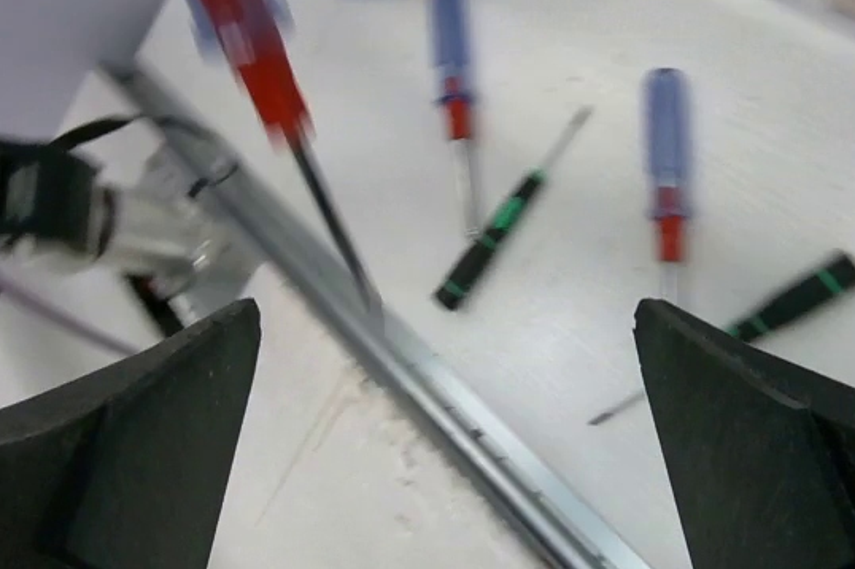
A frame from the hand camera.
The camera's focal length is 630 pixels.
How far is the metal rail located at (560,526) laterally from where the fingertips are?
A) left: 6 cm
B) right: 6 cm
Answer: B
Is 10 cm more than the distance from the fingertips to the screwdriver located at (468,270)?
A) Yes
B) No
Answer: B
Where along the depth axis is the metal rail located at (560,526), counting from the camera?
A) 18 cm
B) 32 cm
C) 11 cm
D) 57 cm
Answer: B
